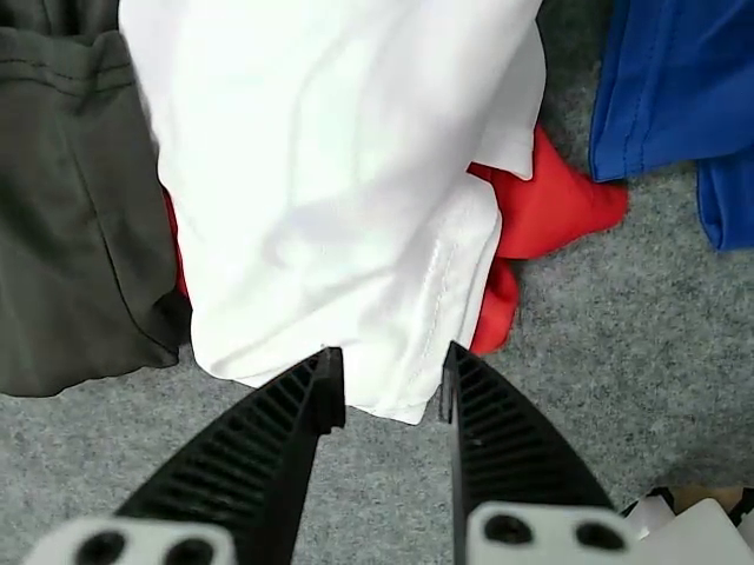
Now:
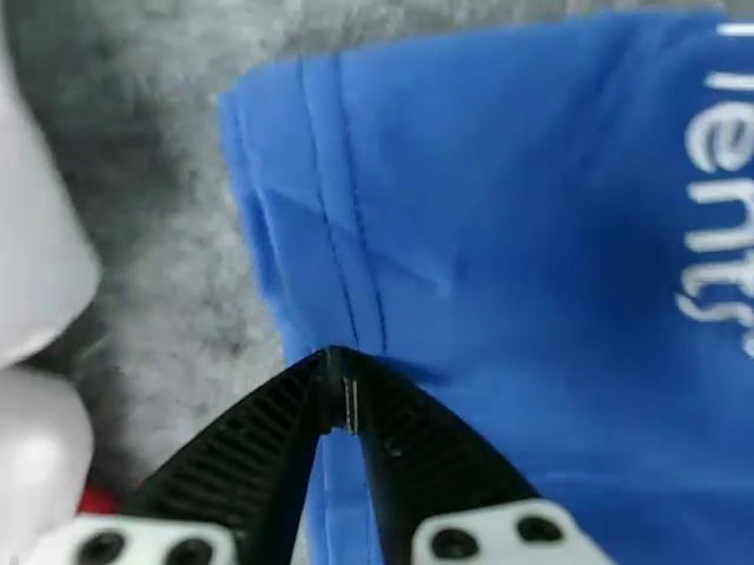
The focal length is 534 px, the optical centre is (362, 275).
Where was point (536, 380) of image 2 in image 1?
out of view
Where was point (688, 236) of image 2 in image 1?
out of view
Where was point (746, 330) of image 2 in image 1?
out of view
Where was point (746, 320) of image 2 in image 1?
out of view
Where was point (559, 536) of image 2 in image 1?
on the gripper
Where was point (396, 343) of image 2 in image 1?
out of view
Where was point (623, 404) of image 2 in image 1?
out of view
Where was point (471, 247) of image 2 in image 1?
out of view
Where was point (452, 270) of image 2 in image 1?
out of view
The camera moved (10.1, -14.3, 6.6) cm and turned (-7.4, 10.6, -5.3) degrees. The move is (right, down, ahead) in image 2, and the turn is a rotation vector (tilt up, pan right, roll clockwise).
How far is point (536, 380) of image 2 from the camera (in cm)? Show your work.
Same point in image 1: out of view, so can't triangulate
Estimated depth ~ 13.3 cm
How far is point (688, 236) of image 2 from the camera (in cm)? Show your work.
Same point in image 1: out of view, so can't triangulate
Estimated depth ~ 11.7 cm
